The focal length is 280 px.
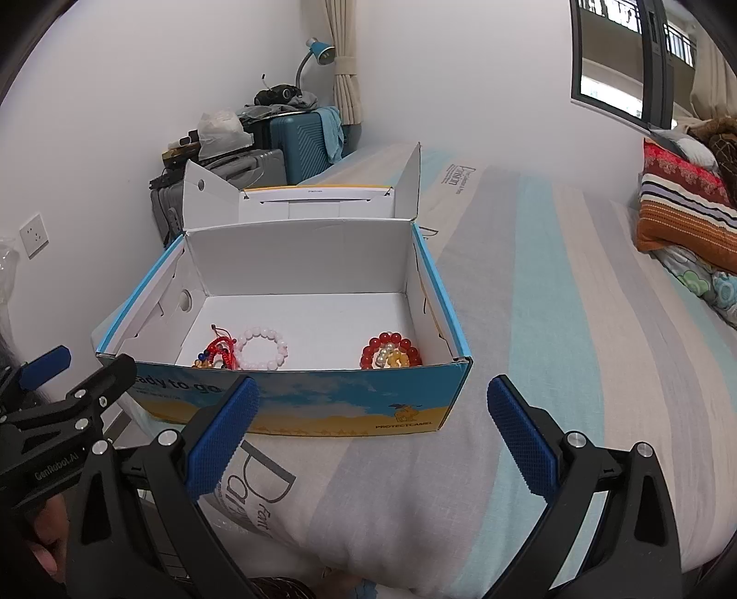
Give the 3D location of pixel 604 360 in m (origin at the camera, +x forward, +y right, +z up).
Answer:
(0.321, 0.343, -0.091)

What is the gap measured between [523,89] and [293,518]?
143.6 cm

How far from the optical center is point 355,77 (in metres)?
1.011

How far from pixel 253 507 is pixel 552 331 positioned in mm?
452

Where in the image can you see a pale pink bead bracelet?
[263, 347]

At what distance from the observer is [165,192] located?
608 millimetres

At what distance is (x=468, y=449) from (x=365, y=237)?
0.944 feet

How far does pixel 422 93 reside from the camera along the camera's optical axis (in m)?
1.015

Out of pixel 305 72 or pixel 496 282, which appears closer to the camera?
pixel 496 282

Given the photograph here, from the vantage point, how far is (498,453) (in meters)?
0.240

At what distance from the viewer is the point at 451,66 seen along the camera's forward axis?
0.885m

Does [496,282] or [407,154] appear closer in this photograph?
[496,282]

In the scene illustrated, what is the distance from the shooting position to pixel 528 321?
388 millimetres

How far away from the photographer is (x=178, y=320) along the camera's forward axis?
0.328 meters

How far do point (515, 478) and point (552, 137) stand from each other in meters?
1.263

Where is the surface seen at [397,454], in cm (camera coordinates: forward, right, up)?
(24.7, 2.0, -15.0)

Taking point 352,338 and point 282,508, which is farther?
point 352,338

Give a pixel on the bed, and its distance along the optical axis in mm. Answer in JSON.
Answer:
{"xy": [553, 323], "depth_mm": 387}

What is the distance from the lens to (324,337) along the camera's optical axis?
0.359 meters
